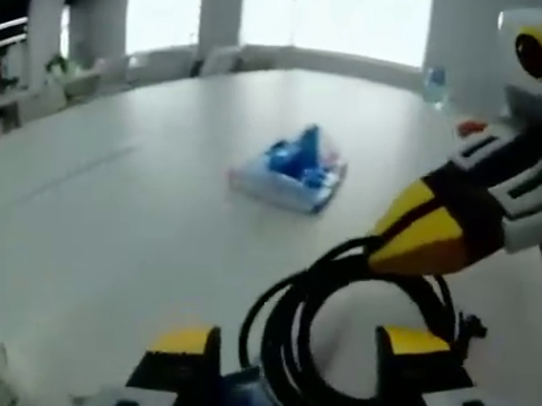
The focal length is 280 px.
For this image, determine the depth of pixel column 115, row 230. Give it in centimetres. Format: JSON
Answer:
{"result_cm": 22.0}
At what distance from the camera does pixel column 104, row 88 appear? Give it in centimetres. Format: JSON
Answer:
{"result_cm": 207.9}
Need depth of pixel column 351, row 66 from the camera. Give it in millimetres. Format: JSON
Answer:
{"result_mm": 2046}
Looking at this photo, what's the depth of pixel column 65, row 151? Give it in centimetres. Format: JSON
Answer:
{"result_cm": 38.1}
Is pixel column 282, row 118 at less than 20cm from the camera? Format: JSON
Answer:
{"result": false}
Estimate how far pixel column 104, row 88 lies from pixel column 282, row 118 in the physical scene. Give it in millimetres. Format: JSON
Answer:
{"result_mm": 2359}
